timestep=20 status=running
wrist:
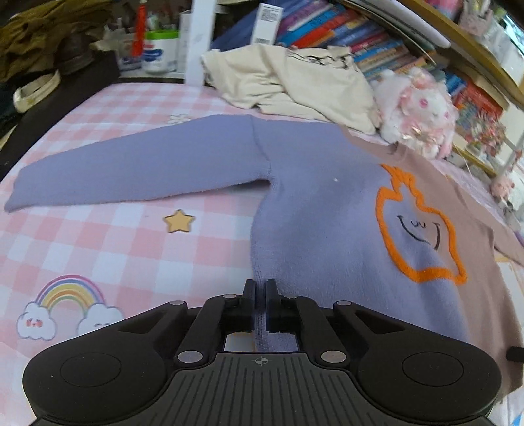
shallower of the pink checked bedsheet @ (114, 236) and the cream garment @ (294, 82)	pink checked bedsheet
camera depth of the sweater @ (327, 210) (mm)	215
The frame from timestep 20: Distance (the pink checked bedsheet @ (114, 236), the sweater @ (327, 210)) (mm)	184
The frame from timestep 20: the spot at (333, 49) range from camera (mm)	392
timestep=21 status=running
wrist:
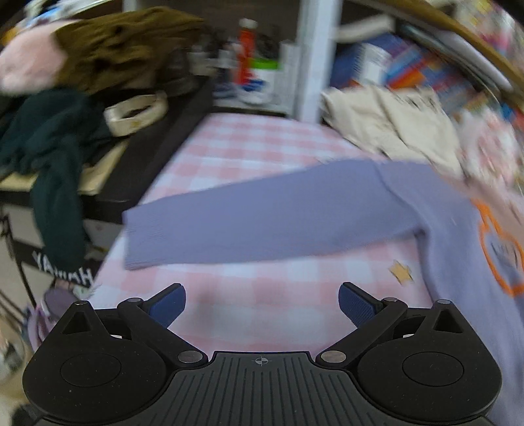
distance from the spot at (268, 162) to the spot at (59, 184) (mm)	266
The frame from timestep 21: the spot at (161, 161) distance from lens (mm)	282
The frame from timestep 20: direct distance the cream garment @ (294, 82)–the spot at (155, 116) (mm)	244
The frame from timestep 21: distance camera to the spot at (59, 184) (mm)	206
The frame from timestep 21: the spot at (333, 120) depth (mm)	401
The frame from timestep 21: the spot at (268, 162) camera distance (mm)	316
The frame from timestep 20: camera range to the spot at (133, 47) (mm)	349
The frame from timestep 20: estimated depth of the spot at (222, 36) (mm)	401
